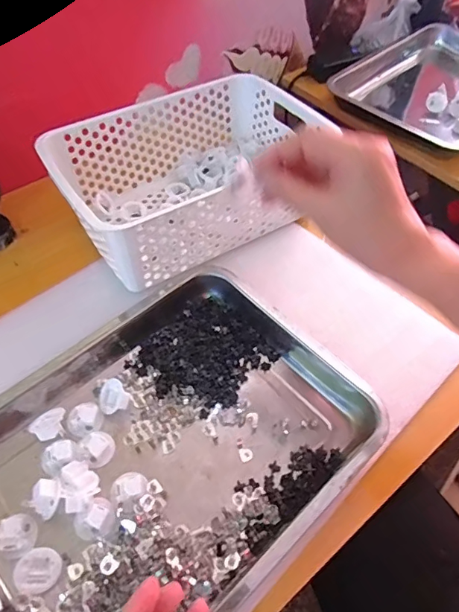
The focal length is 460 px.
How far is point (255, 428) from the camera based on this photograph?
467mm

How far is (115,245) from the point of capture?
49.0 cm

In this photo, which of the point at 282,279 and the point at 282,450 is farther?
the point at 282,279

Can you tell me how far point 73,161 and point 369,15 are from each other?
70.3cm

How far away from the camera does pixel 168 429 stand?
0.462 m

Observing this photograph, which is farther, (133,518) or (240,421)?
(240,421)

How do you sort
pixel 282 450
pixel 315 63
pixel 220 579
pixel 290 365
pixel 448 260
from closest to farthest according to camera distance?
pixel 448 260 → pixel 220 579 → pixel 282 450 → pixel 290 365 → pixel 315 63

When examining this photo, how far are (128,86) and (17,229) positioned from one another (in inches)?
10.85

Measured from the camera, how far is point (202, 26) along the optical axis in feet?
2.319

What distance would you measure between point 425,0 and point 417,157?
0.386 metres

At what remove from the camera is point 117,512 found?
41.3 cm

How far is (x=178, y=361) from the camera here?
50.1 centimetres

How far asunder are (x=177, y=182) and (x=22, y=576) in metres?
0.510

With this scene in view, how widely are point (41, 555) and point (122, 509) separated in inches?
2.86

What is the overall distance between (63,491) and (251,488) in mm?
169

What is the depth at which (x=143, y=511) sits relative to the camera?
0.415 metres

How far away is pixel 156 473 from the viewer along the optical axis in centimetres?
43.9

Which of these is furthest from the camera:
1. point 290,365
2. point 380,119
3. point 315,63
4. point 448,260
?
point 315,63

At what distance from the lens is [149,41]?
677mm

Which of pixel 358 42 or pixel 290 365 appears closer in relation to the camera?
pixel 290 365

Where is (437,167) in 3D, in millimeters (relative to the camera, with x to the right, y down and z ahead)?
(331, -220, 729)

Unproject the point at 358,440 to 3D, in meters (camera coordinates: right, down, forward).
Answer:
(0.127, 0.132, 0.451)

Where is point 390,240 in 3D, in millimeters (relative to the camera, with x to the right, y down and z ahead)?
(114, -46, 324)
